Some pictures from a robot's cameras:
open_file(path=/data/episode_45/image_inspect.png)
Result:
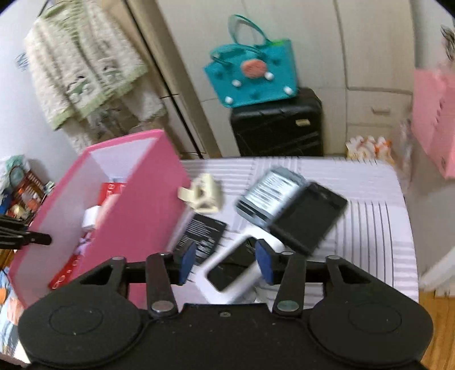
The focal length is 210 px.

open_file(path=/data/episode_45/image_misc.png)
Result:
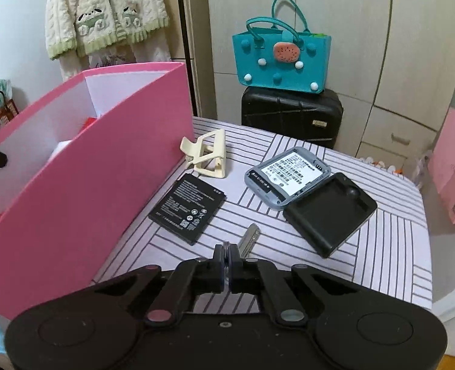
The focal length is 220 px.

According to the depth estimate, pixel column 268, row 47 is 629 mm from the camera.
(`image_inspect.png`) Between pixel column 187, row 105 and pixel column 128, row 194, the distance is 1120 mm.
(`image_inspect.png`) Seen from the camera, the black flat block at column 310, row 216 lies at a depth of 239 mm.
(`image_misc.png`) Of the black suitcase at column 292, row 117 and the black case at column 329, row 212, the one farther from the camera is the black suitcase.
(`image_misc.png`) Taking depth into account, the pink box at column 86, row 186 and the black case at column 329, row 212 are 214 mm apart.
